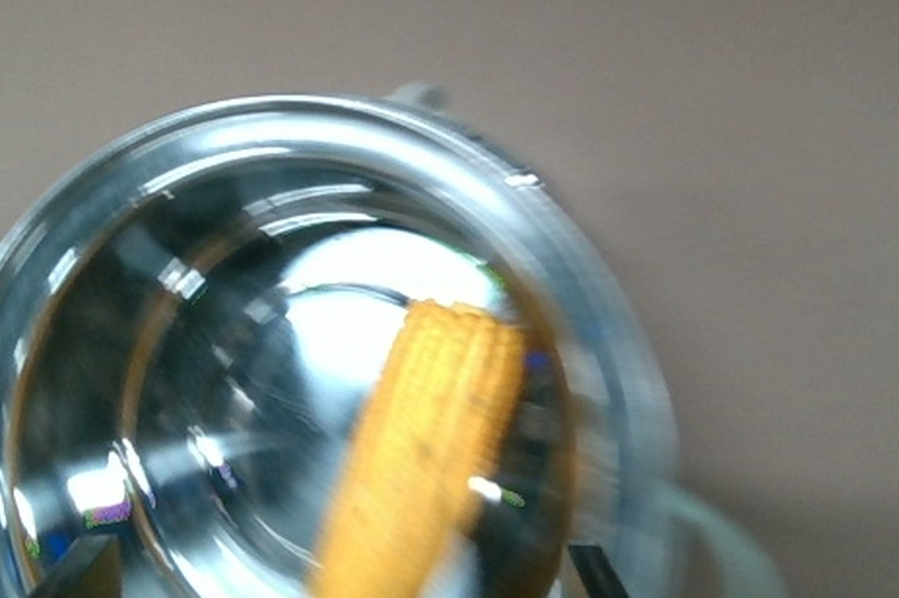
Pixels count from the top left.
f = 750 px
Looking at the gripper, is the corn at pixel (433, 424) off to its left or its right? Right
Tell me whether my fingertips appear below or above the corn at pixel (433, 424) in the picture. Below
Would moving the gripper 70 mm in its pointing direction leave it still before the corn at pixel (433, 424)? Yes
